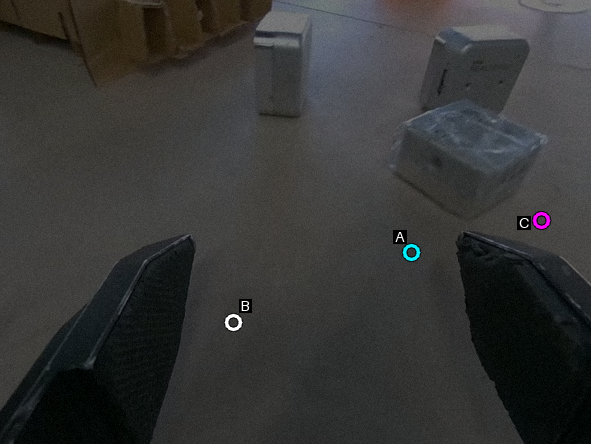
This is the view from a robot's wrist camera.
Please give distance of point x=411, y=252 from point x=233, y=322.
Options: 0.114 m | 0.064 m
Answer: 0.064 m
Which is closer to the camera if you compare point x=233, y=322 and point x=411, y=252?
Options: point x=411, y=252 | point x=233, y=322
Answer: point x=233, y=322
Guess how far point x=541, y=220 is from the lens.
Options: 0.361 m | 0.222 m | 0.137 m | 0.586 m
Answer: 0.137 m
